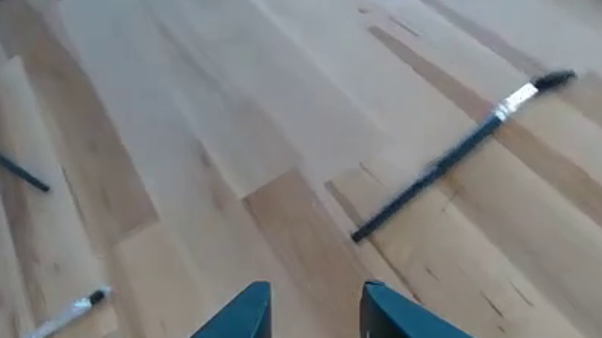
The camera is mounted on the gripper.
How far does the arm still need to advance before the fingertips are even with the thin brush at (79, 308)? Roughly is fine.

Approximately 0.14 m.

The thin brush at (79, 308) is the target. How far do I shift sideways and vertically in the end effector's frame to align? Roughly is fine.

Left 0.12 m, then down 0.08 m.

